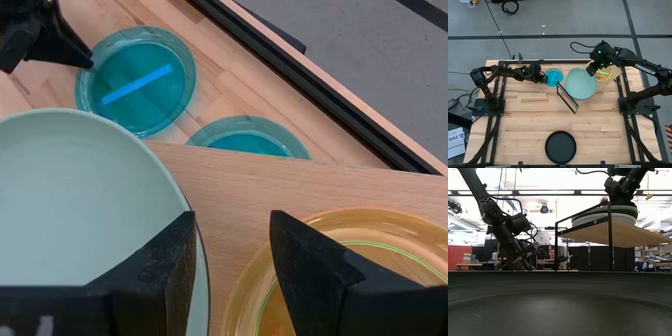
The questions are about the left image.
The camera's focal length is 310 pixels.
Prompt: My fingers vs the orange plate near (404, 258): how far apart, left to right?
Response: It comes to 10 cm right.

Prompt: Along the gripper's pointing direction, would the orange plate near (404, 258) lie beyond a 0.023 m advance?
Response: Yes.

